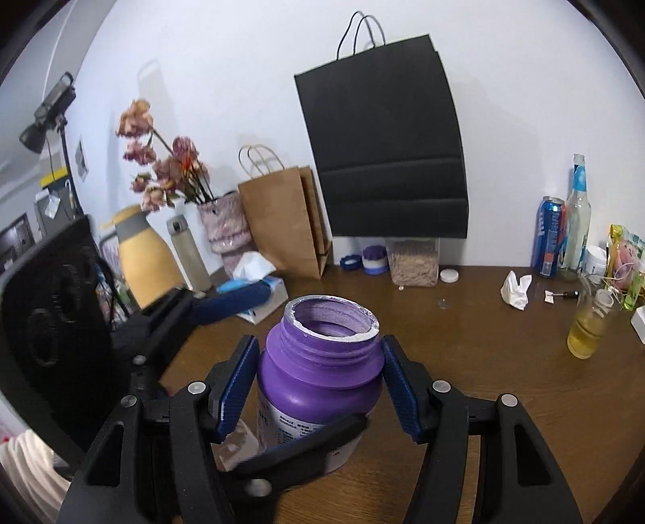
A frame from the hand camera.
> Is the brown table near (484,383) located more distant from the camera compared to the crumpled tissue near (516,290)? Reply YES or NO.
NO
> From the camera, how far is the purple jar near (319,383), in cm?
roughly 8.8 centimeters
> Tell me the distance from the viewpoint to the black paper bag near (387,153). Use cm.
roughly 33.4 centimeters
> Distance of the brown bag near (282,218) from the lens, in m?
roughly 0.560 meters
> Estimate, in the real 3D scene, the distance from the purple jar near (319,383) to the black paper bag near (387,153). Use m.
roughly 0.347 meters
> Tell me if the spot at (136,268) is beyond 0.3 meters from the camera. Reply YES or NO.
YES
